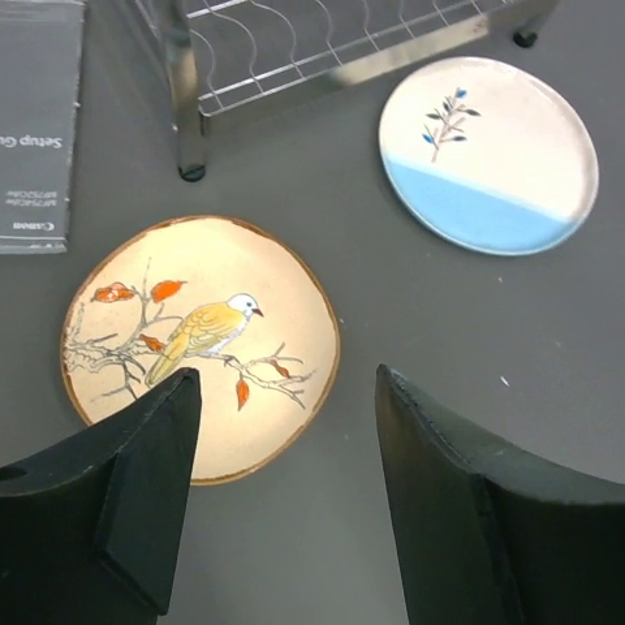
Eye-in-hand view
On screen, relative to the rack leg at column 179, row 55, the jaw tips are lower.
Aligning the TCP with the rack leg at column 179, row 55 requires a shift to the left.
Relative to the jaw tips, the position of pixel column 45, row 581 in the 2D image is lower.
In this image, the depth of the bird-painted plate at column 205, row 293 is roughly 404 millimetres.
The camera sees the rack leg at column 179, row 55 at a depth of 316 millimetres.
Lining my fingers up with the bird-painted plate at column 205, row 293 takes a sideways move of 64 millimetres left.
